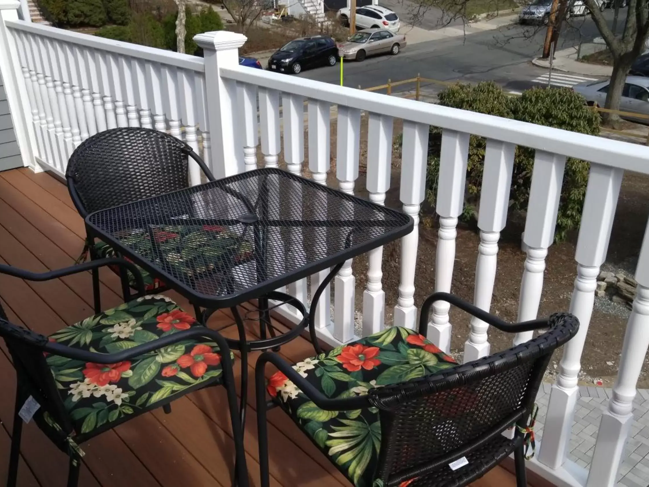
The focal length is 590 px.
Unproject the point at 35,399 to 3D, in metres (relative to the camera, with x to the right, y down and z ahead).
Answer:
(-0.69, 0.37, 1.40)

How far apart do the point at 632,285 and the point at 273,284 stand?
8.17 m

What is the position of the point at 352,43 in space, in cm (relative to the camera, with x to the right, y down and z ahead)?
(112, -810, 2416)

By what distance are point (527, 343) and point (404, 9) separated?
34987 mm

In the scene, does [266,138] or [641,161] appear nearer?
[641,161]

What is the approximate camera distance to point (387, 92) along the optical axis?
1825 cm

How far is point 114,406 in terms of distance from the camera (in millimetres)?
1438

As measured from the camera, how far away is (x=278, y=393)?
1460 mm

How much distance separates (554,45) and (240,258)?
2232 centimetres

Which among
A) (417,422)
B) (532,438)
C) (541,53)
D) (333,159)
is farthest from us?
(541,53)

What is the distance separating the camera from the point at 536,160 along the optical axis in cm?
144

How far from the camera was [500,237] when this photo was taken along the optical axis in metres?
10.2

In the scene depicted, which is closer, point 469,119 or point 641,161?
point 641,161

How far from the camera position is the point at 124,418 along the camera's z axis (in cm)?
144

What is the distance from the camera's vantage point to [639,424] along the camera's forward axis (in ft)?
20.0

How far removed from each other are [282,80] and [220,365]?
104 cm

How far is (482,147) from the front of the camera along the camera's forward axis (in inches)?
325

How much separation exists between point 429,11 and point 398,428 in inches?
1387

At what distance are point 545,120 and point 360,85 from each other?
38.7 feet

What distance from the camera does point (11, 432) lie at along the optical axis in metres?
1.99

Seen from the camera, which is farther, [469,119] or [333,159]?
[333,159]

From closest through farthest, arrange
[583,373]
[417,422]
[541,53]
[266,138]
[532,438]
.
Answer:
[417,422] → [532,438] → [266,138] → [583,373] → [541,53]

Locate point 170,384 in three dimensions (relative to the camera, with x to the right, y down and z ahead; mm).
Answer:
(-391, 359, 1507)
